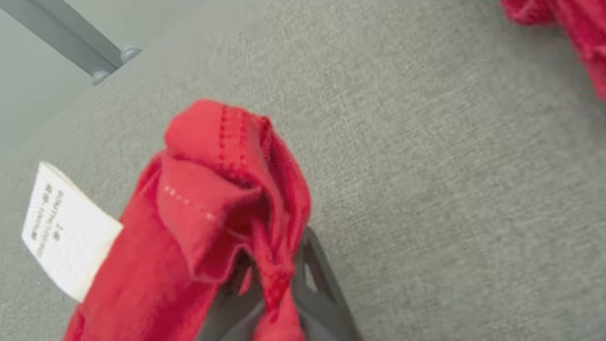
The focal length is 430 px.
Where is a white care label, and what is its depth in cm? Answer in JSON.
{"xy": [70, 230], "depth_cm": 11.7}
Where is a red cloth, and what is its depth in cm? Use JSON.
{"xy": [217, 204], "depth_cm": 8.5}
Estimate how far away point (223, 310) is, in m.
0.08
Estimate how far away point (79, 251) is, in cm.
11.7
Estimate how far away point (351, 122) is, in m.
0.19
